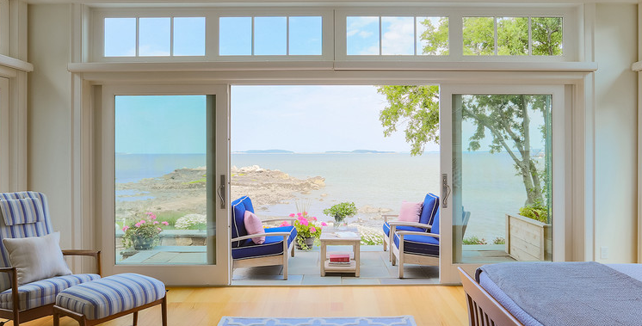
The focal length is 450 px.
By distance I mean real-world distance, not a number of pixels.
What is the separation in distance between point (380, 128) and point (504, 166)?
9.42m

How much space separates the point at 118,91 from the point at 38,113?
724 mm

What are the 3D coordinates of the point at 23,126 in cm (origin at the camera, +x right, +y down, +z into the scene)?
(-269, -33, 413)

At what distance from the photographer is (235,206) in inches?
192

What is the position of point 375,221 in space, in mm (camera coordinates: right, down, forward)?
(1541, 1650, 12485)

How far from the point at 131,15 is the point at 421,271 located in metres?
4.08

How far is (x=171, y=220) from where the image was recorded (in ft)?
14.4

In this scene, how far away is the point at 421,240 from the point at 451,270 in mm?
577

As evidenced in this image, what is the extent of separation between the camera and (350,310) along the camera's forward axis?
3594 millimetres

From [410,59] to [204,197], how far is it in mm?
2370

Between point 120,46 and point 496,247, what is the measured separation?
412 cm

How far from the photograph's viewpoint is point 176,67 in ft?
13.6

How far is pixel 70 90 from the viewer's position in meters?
4.19

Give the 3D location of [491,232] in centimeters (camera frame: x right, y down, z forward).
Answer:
(167, 68, 432)

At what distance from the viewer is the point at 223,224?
4326 mm

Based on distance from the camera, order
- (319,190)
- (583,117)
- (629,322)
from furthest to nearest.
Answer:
(319,190)
(583,117)
(629,322)

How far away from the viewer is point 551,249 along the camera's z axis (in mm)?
4274

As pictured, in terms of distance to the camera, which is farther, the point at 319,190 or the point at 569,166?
the point at 319,190

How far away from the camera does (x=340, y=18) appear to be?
4.25 m

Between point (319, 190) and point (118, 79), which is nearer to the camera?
point (118, 79)

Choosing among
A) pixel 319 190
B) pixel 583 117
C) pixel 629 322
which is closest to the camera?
pixel 629 322

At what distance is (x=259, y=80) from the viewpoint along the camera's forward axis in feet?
14.1

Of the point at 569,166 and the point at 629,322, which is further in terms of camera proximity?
the point at 569,166
